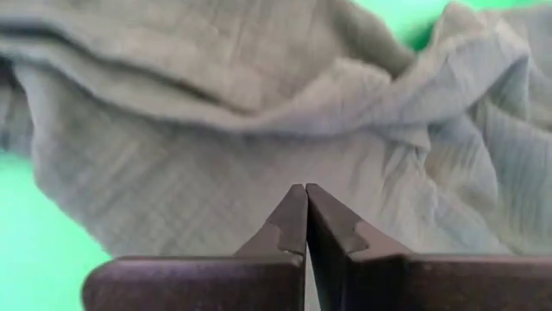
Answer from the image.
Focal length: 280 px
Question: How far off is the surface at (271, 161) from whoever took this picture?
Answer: 171 mm

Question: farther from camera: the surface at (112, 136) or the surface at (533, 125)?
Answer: The surface at (533, 125)

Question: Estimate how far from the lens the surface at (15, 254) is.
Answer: 149 mm

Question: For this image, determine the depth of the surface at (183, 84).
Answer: 160 mm

